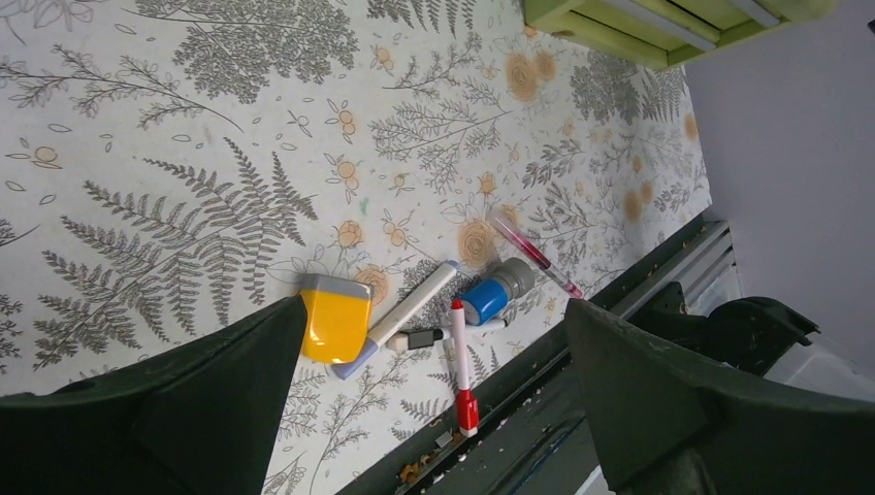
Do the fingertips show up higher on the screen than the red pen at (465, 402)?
yes

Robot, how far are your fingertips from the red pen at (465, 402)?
220 mm

